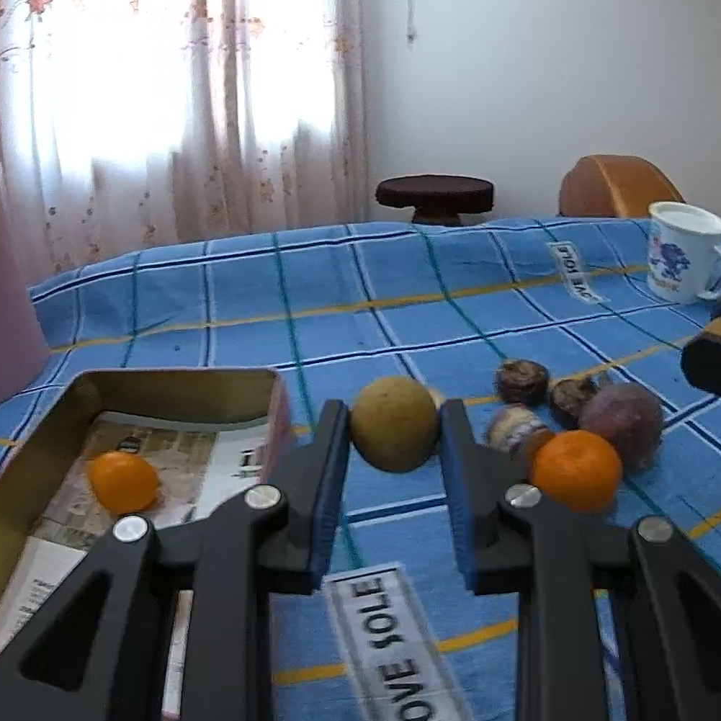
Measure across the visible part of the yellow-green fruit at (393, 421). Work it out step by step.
Physical span: about 2.6 cm
Edges: (392, 376), (396, 473)
Span in the image = sqrt((396 - 392)^2 + (473 - 376)^2) = 97 px
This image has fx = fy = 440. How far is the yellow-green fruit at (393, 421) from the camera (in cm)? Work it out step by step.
Distance from the camera = focal length * physical span / span in the image = 440 * 2.6 / 97 = 11.8 cm
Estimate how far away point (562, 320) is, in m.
0.391
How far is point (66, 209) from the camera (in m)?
0.834
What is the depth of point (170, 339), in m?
0.367
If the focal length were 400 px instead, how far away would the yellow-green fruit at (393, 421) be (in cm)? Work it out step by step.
Distance from the camera = focal length * physical span / span in the image = 400 * 2.6 / 97 = 10.7 cm
